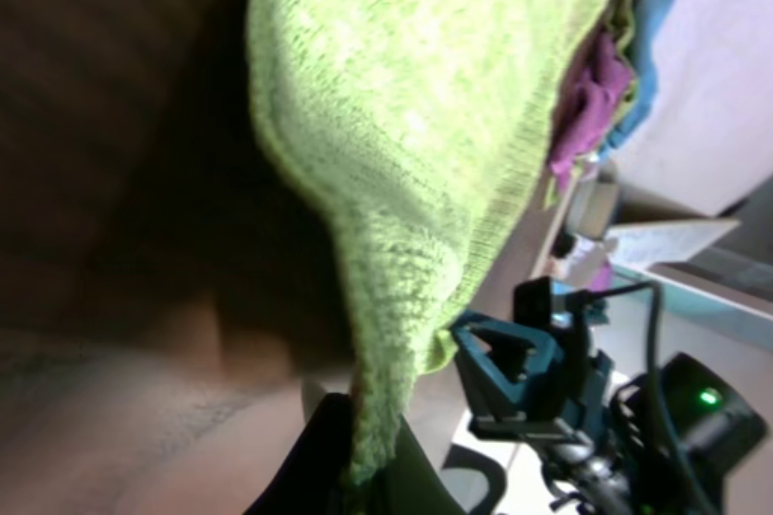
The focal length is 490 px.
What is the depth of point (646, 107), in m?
0.59
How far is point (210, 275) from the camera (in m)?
0.10
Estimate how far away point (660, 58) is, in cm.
82.2
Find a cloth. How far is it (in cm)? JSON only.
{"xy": [606, 76], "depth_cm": 51.1}
